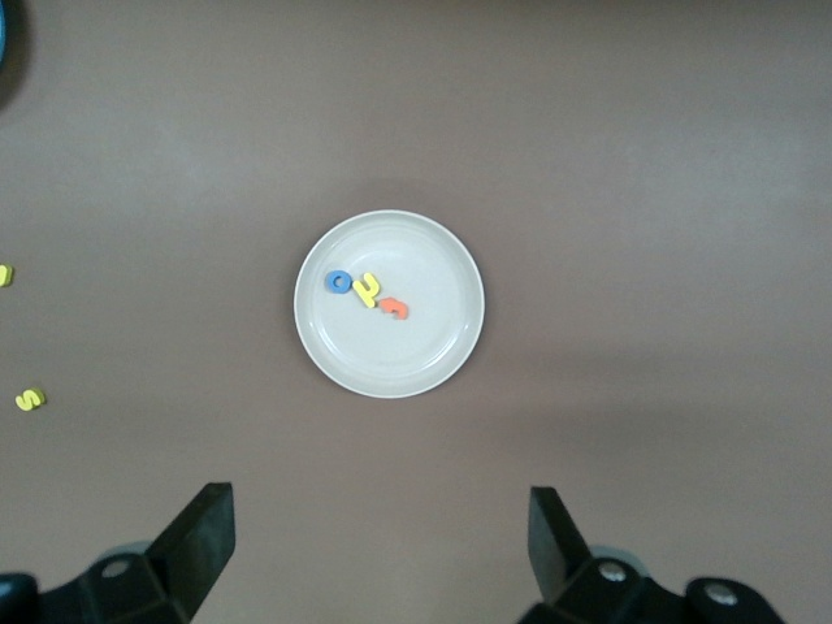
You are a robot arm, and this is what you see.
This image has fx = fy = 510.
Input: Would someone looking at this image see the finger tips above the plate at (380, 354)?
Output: No.
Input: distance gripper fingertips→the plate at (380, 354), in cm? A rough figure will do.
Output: 39 centimetres.
